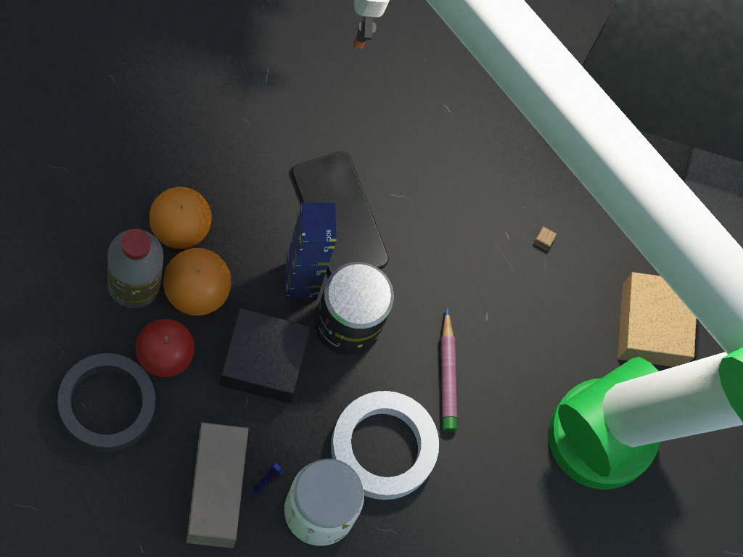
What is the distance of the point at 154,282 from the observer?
2175mm

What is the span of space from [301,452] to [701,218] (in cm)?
60.3

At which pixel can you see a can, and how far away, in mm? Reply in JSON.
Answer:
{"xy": [353, 308], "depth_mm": 2148}

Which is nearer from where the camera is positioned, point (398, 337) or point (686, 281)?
point (686, 281)

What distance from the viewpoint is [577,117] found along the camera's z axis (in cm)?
184.0

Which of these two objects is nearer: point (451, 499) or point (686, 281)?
point (686, 281)

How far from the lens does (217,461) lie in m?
2.141

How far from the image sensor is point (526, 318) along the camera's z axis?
2286 millimetres

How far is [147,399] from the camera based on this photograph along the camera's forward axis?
217.8 centimetres

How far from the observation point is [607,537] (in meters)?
2.219

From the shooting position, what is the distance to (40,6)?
91.74 inches

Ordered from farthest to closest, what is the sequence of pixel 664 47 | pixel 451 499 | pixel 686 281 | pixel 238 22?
pixel 238 22, pixel 451 499, pixel 664 47, pixel 686 281

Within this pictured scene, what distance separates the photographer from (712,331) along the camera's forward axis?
5.810ft

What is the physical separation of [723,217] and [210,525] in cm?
69.4

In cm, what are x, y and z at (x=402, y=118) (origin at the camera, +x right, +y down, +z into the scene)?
(3.5, -18.3, 234.4)

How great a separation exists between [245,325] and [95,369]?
0.548 feet

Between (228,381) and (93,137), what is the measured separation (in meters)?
0.325

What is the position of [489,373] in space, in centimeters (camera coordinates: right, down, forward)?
(13.0, 10.4, 226.1)

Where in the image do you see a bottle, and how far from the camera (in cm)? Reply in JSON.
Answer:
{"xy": [134, 268], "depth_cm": 213.3}
